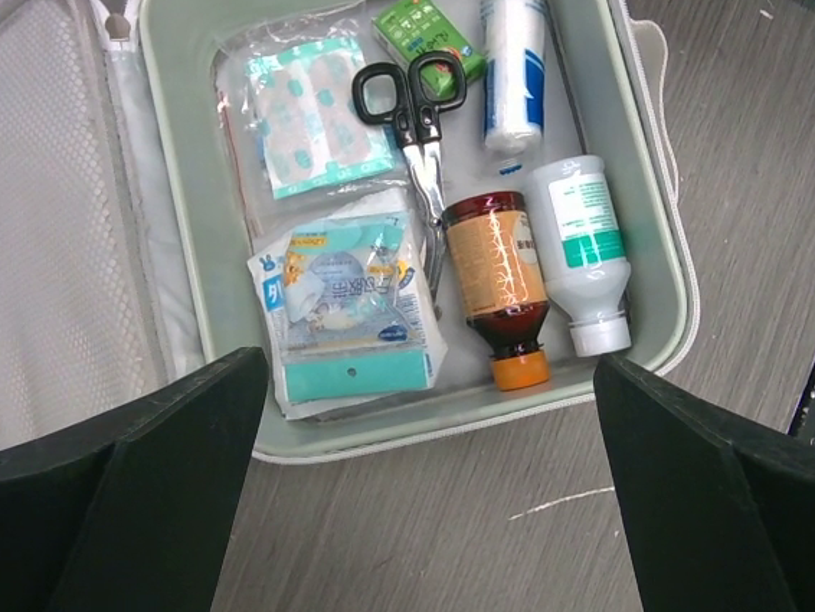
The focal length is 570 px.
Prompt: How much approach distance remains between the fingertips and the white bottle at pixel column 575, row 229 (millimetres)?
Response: 122

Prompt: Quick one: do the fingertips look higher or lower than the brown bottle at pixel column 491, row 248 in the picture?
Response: lower

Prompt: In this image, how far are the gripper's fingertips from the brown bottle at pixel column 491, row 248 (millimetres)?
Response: 144

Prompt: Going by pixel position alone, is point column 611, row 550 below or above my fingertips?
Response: below

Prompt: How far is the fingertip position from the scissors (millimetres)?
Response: 197

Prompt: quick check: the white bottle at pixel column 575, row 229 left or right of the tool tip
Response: right

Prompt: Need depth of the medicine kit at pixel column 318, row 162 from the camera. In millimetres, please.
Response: 311

